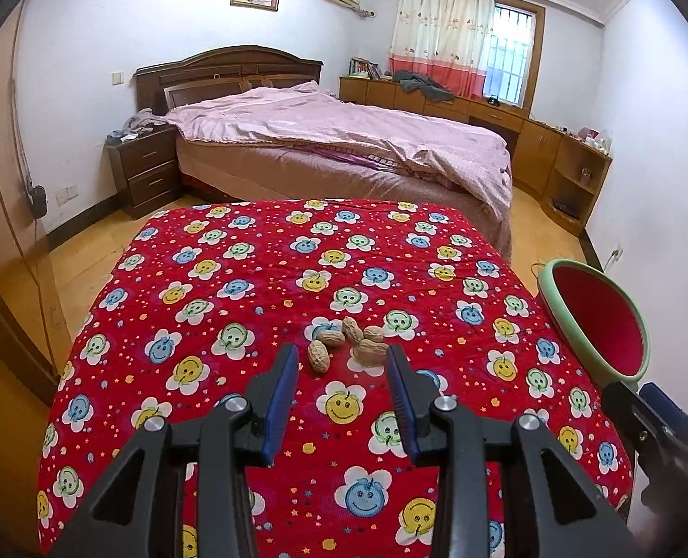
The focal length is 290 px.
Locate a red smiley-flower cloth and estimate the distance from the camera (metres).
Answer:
[238,305], 0.273 metres

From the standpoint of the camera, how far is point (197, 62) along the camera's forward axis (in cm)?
147.0

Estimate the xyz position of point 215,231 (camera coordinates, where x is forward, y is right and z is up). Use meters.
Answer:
(0.382, -0.186, 0.069)

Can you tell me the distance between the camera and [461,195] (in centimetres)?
84.8

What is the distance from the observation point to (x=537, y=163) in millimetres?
2257

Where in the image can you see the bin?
[599,323]

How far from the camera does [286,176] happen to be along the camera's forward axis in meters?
1.14

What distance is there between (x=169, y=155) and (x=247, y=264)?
5.530 feet

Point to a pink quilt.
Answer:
[340, 134]

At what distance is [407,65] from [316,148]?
9.427 ft

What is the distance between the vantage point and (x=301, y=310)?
27.9 cm

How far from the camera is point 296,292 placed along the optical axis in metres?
0.30

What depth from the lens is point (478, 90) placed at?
252.4 centimetres

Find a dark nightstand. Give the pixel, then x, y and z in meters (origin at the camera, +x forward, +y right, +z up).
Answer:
[147, 171], at (1.371, -1.222, 0.669)

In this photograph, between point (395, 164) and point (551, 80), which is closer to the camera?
point (395, 164)

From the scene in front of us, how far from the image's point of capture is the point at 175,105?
59.14 inches

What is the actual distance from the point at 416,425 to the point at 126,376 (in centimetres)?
25.6

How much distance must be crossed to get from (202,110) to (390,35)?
2813 millimetres

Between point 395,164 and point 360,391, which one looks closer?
point 360,391

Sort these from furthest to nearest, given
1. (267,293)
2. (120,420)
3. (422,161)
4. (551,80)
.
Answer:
(551,80) > (422,161) > (267,293) > (120,420)

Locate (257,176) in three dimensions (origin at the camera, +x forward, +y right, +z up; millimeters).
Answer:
(1234, -408, 482)
